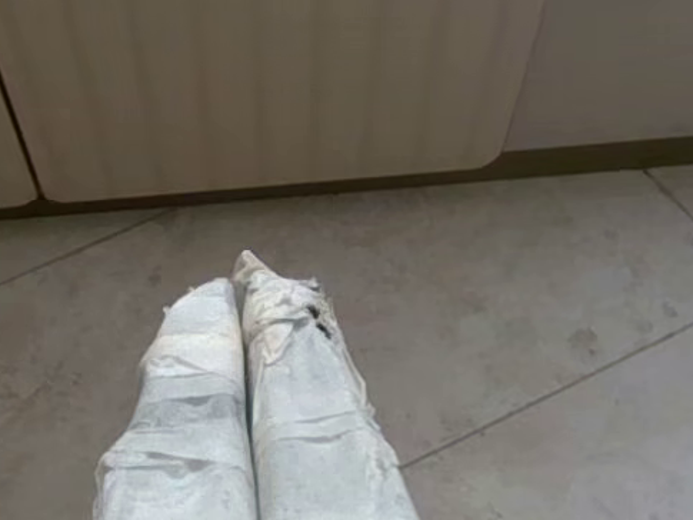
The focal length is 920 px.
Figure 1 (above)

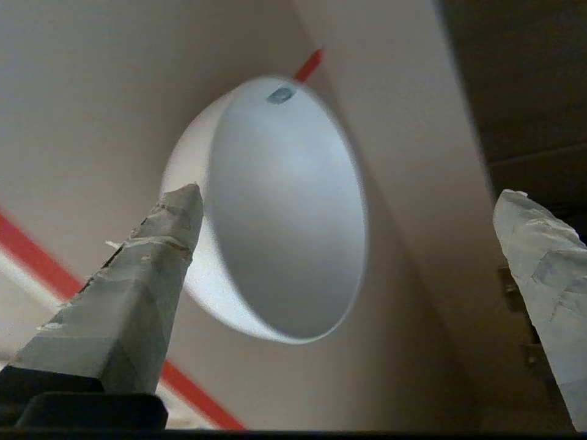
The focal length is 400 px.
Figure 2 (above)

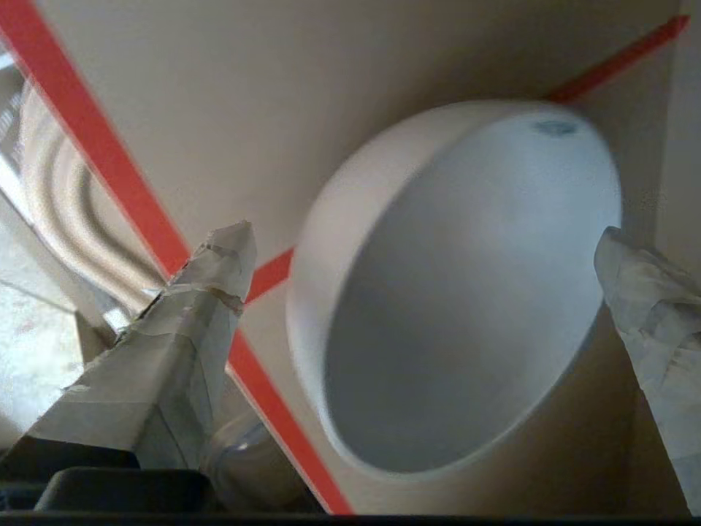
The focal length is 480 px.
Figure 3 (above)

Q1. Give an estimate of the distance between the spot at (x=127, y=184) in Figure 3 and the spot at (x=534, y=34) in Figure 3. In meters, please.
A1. about 0.158 m

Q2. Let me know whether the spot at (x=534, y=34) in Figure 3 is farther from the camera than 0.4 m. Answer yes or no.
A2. no

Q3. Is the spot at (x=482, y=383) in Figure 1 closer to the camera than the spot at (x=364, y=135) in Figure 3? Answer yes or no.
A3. no

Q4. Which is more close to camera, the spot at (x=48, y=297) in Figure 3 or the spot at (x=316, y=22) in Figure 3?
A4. the spot at (x=316, y=22) in Figure 3

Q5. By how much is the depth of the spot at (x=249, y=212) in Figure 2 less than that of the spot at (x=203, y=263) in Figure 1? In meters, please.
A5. 0.664 m

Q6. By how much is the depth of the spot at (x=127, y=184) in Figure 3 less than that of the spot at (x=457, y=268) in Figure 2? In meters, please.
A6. 0.288 m

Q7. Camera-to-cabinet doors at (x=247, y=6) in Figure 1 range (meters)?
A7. about 0.695 m

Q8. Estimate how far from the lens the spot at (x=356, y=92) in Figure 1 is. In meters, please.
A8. about 0.785 m

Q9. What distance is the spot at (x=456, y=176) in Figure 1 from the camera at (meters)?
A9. about 0.940 m

